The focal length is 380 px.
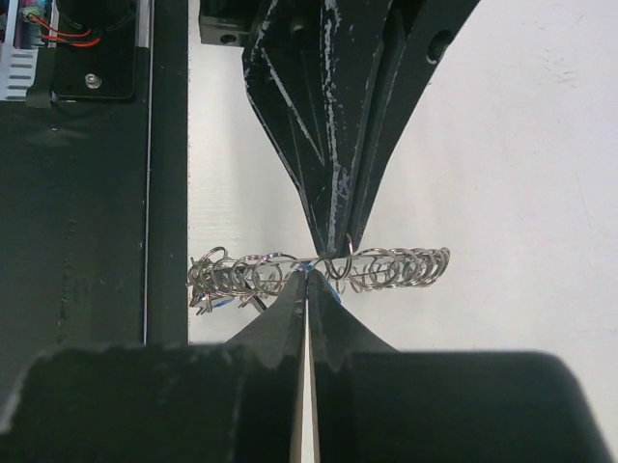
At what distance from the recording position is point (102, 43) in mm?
363

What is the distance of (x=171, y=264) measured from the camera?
332 mm

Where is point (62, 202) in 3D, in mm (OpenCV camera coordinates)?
(-214, -30, 323)

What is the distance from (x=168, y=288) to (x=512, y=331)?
334 millimetres

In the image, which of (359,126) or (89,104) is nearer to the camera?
(359,126)

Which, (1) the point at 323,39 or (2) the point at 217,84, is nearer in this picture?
(1) the point at 323,39

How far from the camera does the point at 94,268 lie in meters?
0.315

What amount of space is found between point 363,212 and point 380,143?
0.086 feet

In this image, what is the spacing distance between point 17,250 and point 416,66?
0.340m

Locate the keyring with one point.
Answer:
(390, 267)

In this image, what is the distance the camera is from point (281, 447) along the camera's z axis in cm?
6.4

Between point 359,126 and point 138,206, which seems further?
point 138,206

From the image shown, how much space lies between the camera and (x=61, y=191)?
1.066 ft

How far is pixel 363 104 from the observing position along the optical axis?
114 millimetres

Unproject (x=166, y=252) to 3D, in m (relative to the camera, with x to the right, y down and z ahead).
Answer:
(-0.128, 0.014, 0.334)

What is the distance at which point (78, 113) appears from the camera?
1.132ft

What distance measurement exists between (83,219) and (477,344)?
381 mm

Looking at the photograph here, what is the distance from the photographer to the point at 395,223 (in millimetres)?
381
